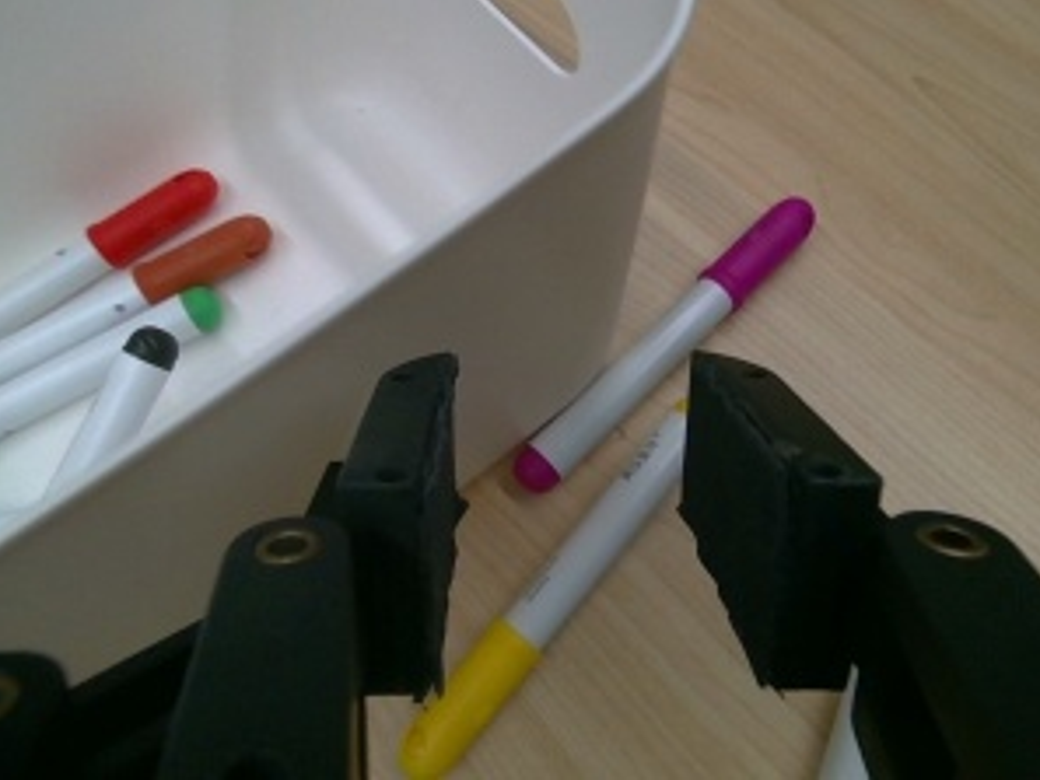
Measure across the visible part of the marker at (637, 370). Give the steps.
True size ≈ 13.3 cm
Endpoints: (522, 483), (807, 204)
Apparent size = √((807 − 522)² + (483 − 204)²) = 399 px
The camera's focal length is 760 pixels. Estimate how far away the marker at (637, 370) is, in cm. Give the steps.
Distance from the camera = focal length × true size ÷ apparent size = 760 × 13.3 ÷ 399 = 25.3 cm
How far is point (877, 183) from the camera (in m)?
0.272
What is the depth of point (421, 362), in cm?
12.0
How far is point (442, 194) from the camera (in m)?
0.267
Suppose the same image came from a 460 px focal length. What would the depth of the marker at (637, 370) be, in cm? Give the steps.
Distance from the camera = focal length × true size ÷ apparent size = 460 × 13.3 ÷ 399 = 15.3 cm
